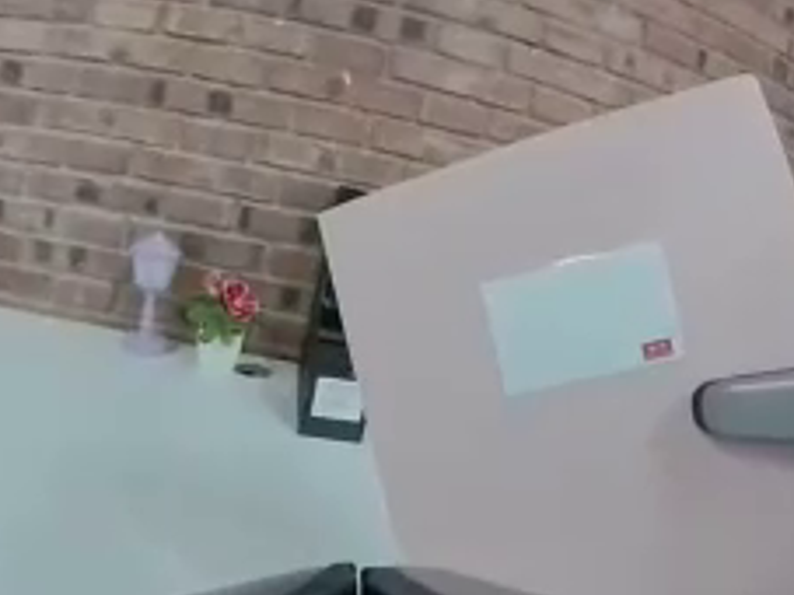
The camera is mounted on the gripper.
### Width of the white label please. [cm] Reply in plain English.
6.0 centimetres wide.

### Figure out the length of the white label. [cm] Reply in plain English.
9.0 centimetres.

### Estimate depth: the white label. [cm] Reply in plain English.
I'd estimate 23.4 centimetres.

